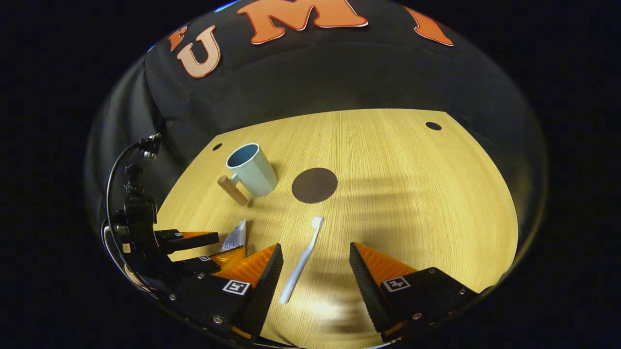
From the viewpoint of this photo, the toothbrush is 20.6 centimetres away.
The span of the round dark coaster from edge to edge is 9.5 centimetres.
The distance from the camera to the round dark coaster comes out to 31.0 centimetres.
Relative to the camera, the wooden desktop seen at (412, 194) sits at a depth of 24.1 centimetres.
